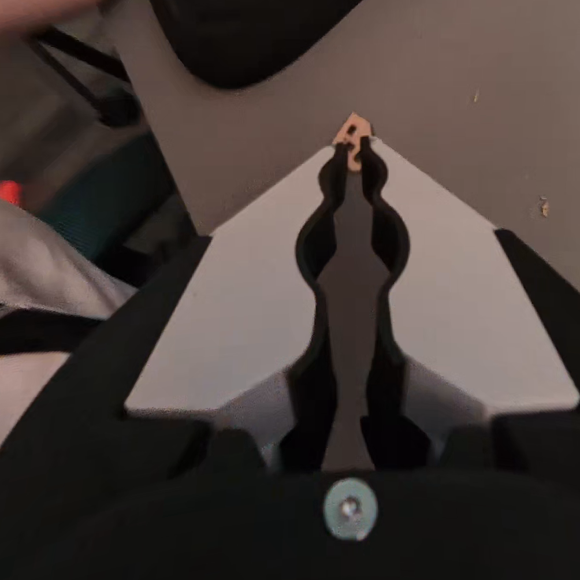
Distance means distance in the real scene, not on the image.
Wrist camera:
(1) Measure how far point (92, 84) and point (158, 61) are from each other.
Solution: about 1.416m
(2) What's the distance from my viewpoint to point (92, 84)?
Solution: about 1.440m
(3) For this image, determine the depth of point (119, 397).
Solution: about 0.075m
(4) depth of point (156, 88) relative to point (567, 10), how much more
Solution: about 0.112m
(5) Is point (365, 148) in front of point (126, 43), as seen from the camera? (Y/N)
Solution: Y
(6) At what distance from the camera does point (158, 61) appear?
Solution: about 0.242m
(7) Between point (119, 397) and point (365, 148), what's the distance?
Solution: about 0.081m
